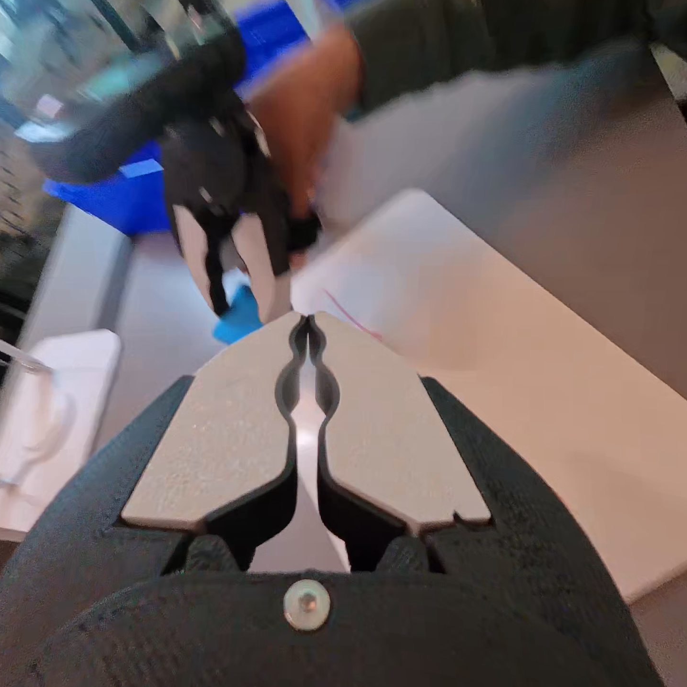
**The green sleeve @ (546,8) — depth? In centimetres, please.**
27 centimetres

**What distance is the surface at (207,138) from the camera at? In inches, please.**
8 inches

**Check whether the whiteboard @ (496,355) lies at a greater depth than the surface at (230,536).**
Yes

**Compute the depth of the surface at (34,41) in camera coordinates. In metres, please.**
3.54 metres

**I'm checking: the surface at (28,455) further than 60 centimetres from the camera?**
No

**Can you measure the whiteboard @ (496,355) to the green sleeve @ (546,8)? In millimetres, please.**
232 millimetres

